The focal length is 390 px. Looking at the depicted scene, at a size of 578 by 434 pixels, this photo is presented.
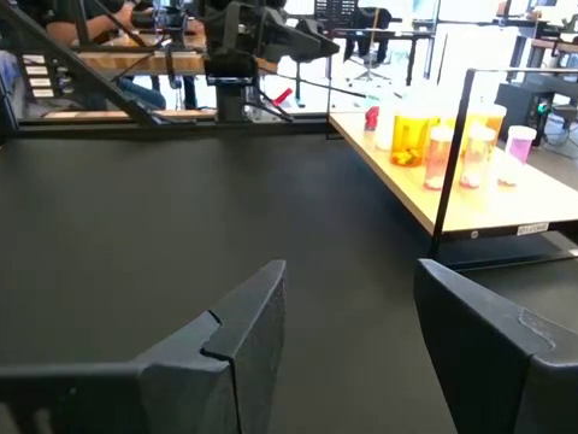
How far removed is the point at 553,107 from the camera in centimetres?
318.0

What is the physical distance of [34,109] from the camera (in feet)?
2.286

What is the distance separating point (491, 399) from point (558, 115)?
13.023ft

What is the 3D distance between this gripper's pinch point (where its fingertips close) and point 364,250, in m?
0.285

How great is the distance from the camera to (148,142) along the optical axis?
684 millimetres

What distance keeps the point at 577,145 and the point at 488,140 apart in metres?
3.378

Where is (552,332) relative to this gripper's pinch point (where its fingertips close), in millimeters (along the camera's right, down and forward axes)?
(24, 1, -46)

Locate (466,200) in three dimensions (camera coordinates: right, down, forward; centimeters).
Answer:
(17.8, -1.6, 37.7)

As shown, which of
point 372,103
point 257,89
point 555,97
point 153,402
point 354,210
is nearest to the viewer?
point 153,402

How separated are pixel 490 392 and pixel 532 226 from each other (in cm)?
33.7

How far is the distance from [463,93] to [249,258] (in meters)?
0.233

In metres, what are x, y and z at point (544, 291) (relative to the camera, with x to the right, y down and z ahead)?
(0.226, 0.065, 0.323)

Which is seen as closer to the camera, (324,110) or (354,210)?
(354,210)

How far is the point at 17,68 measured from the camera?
0.665m

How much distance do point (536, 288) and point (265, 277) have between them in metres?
0.330

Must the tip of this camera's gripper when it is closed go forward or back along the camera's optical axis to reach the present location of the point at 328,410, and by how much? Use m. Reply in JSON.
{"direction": "forward", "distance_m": 0.123}

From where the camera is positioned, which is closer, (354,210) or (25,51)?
(354,210)

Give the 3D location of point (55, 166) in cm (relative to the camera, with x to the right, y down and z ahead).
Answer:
(-33.0, -7.1, 58.2)

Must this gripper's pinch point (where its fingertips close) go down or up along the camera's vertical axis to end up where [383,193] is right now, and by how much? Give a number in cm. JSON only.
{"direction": "up", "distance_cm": 4.9}

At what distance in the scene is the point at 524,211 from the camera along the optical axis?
358 millimetres

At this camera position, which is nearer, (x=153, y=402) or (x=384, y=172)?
(x=153, y=402)

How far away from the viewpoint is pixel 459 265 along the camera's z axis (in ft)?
1.175

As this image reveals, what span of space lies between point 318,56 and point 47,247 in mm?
391

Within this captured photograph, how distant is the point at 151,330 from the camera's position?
0.967ft

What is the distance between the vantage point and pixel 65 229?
16.83 inches

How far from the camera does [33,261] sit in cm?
37.6

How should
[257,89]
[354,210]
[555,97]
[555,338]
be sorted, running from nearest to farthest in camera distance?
[555,338]
[354,210]
[257,89]
[555,97]
